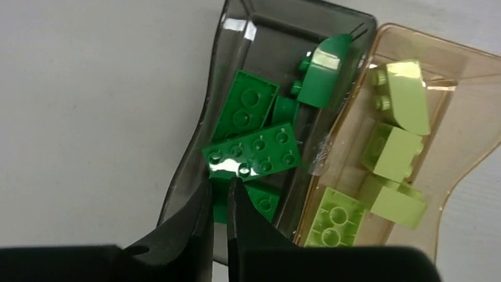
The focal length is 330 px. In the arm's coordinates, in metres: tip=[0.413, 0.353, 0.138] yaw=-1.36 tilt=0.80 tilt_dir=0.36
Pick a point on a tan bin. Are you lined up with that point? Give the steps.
Tan bin: pixel (459, 150)
Where the gripper would land, going straight down: (245, 161)
Gap right in the picture ≈ 0.148 m
Gap up in the picture ≈ 0.005 m
Picture right, in the arm's axes = (cos(yaw), sin(yaw)) = (cos(-1.36), sin(-1.36)) = (0.209, -0.978)
Picture up, in the arm's axes = (-sin(yaw), cos(yaw)) = (0.978, 0.209)
Move = gap right × picture right + gap up × picture up = 0.148 × (0.209, -0.978) + 0.005 × (0.978, 0.209) = (0.036, -0.144) m
Goal = tip + move = (0.413, 0.353) + (0.036, -0.144) = (0.449, 0.209) m
Distance to move = √(0.036² + (-0.144)²) = 0.148 m
Lined up (within 0.02 m)? 0.148 ≥ 0.02, so no
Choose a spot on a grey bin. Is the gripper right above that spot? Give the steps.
Grey bin: pixel (242, 1)
Where the gripper would land, going straight down: (245, 161)
Gap right in the picture ≈ 0.003 m
Gap up in the picture ≈ 0.096 m
Picture right, in the arm's axes = (cos(yaw), sin(yaw)) = (cos(-1.36), sin(-1.36)) = (0.209, -0.978)
Picture up, in the arm's axes = (-sin(yaw), cos(yaw)) = (0.978, 0.209)
Move = gap right × picture right + gap up × picture up = 0.003 × (0.209, -0.978) + 0.096 × (0.978, 0.209) = (0.095, 0.017) m
Goal = tip + move = (0.413, 0.353) + (0.095, 0.017) = (0.508, 0.370) m
Distance to move = √(0.095² + 0.017²) = 0.097 m
Lined up (within 0.02 m)? 0.097 ≥ 0.02, so no
